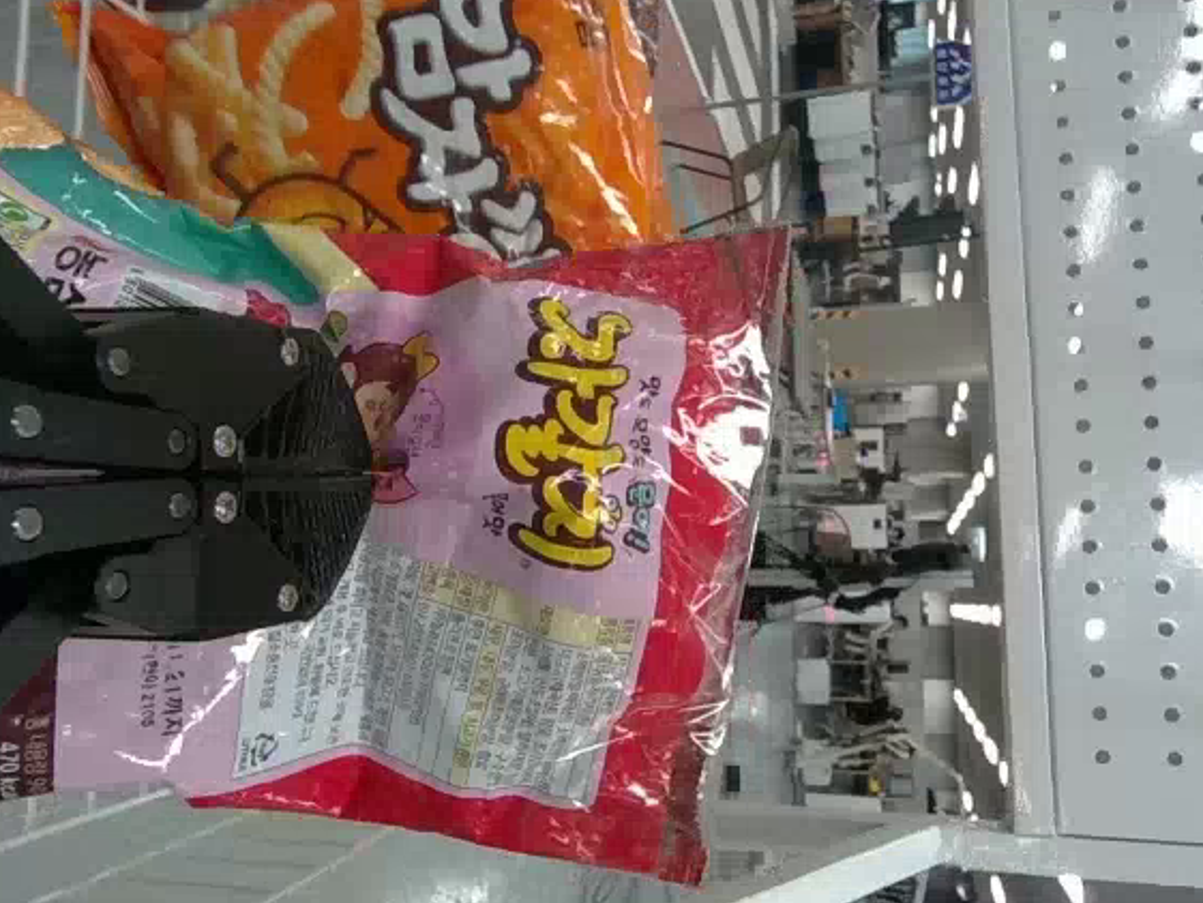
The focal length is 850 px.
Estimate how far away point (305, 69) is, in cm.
33.2
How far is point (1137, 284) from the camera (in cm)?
33.0
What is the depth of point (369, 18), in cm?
33.2
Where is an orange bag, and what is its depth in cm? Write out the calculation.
Position in the image: (466, 99)
Edges: (129, 156), (650, 88)
Span in the image = √((650 - 129)² + (156 - 88)²) = 525 px
Physical span ≈ 21.9 cm
Distance = focal length · physical span / span in the image = 850 · 21.9 / 525 = 35.5 cm
